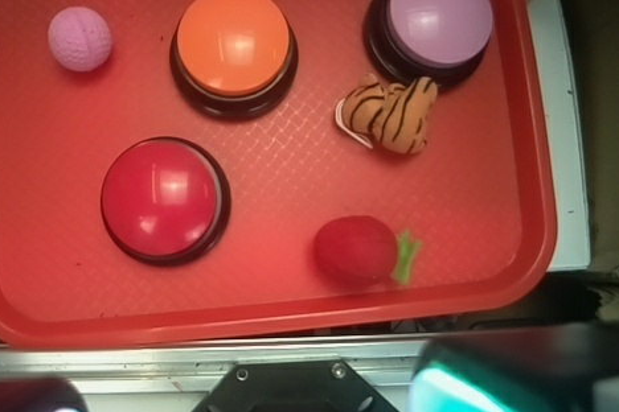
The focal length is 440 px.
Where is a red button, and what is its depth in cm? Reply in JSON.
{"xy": [162, 200], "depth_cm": 27.1}
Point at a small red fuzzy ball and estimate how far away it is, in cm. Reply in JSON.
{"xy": [356, 250], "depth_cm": 26.3}
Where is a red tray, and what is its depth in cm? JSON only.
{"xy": [28, 258], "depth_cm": 30.1}
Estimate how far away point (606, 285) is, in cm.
30.8
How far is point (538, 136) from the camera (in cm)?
29.6
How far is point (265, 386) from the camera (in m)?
0.27
